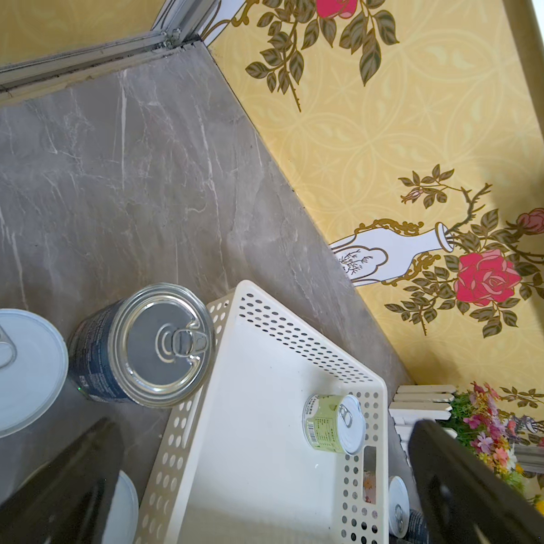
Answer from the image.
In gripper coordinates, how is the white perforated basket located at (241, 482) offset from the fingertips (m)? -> 0.023 metres left, 0.295 metres down and 0.151 metres forward, relative to the hand.
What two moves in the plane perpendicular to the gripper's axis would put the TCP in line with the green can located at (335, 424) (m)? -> The sideways and vertical offset from the gripper's axis to the green can located at (335, 424) is 0.105 metres right and 0.292 metres down.
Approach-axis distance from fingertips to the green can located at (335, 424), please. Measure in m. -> The green can located at (335, 424) is 0.222 metres ahead.
